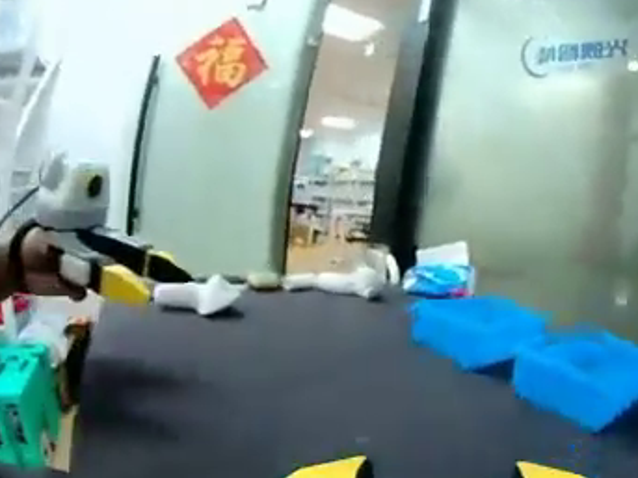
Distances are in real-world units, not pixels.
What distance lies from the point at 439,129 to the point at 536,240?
1.339 ft

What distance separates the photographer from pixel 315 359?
425 millimetres

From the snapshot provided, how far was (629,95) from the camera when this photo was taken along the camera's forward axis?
1.545ft

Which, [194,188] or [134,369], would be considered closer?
[134,369]

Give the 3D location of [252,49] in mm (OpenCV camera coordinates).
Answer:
(-373, -886, 1715)

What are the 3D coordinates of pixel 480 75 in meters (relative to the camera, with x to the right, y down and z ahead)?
(0.345, -0.389, 0.801)

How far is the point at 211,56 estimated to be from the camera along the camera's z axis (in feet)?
5.470

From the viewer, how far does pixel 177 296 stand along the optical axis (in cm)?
55.6

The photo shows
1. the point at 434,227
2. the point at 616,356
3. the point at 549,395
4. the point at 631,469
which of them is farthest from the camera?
the point at 434,227

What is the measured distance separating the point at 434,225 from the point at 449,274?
0.229 metres

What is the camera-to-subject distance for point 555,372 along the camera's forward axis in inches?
11.70

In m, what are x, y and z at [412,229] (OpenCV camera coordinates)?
(0.237, -0.024, 0.992)

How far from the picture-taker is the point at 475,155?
0.808 metres

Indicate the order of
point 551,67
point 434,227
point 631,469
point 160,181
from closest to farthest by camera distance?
point 631,469
point 551,67
point 434,227
point 160,181

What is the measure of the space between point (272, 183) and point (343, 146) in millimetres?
403

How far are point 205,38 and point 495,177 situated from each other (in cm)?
152.9

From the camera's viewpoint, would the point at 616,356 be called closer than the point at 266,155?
Yes

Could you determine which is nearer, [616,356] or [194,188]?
[616,356]

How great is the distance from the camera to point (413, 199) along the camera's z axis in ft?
3.216

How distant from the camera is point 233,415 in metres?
0.300

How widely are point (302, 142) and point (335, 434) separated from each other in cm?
169.8

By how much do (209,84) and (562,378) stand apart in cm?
179.6

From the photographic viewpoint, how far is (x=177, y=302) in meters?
0.556
